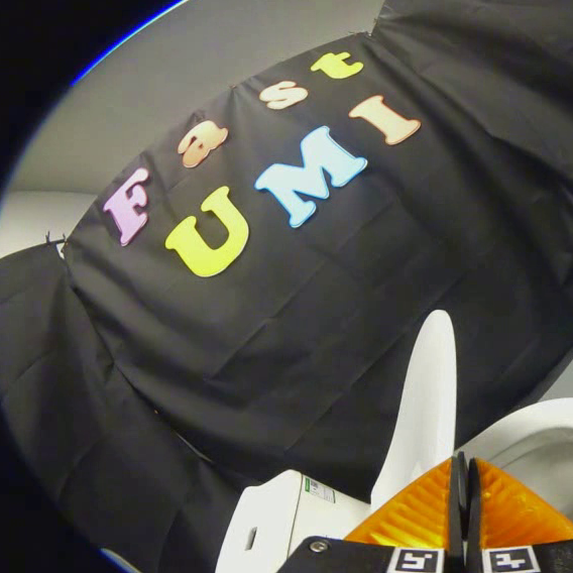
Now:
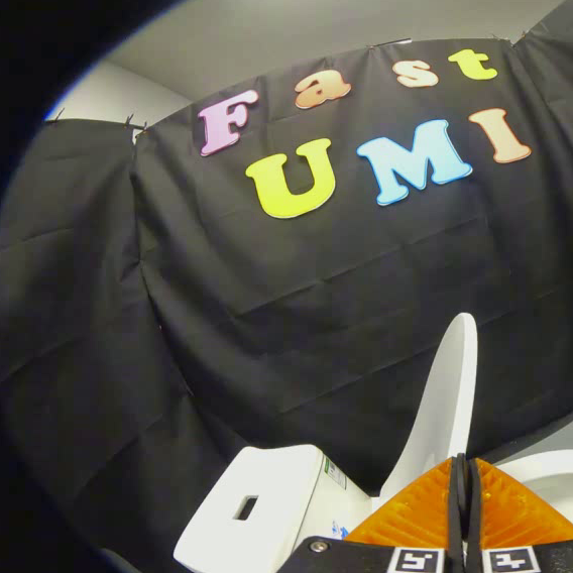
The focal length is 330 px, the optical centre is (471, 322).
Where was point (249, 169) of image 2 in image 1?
[168, 242]
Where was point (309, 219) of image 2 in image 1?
[237, 266]
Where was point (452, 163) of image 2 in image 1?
[346, 163]
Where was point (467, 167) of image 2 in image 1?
[362, 161]
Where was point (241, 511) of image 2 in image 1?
[249, 543]
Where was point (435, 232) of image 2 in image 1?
[354, 232]
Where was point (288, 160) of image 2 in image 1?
[197, 220]
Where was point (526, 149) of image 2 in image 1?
[414, 123]
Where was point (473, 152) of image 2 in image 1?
[364, 145]
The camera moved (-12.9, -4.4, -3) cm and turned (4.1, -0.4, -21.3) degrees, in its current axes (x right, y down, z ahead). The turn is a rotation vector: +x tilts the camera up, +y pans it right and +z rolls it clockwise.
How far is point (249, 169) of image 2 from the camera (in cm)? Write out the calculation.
Same point in image 1: (168, 242)
Lens distortion: too large to triangulate
Depth ≈ 90.6 cm
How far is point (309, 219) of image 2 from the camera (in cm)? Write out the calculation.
Same point in image 1: (237, 266)
Lens distortion: too large to triangulate
Depth ≈ 99.5 cm
